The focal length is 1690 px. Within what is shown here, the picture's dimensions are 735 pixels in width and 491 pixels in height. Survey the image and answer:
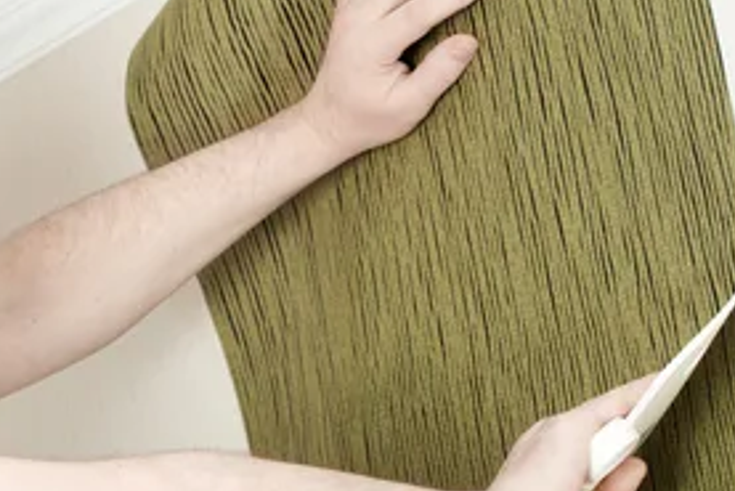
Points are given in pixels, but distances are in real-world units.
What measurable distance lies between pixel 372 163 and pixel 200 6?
31 centimetres

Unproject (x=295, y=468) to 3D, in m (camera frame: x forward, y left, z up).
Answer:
(1.27, 0.05, -0.17)

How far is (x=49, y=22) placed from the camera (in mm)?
2310

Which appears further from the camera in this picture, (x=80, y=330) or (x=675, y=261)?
(x=80, y=330)

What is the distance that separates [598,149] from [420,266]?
0.24 meters

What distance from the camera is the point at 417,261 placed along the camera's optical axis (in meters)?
1.70

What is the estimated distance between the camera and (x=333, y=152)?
5.72ft

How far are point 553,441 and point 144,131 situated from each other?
0.83 metres

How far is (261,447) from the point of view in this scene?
6.32ft

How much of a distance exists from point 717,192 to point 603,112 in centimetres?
14

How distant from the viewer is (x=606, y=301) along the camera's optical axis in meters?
1.53

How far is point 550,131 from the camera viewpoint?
1578 mm

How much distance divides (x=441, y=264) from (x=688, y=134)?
30 cm

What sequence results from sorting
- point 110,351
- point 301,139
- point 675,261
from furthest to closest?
1. point 110,351
2. point 301,139
3. point 675,261

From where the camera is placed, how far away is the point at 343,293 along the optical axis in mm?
1793

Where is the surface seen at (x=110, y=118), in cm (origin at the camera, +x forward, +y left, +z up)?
(223, 34, 17)

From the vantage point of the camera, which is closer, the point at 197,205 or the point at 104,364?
the point at 197,205

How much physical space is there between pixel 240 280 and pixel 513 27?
493 millimetres

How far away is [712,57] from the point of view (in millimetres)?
1470

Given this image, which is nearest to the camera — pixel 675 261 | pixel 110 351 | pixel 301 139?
pixel 675 261

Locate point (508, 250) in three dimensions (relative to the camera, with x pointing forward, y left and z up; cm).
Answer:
(161, -13, 0)

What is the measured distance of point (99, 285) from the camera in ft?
6.10

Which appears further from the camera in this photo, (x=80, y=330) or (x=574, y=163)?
(x=80, y=330)
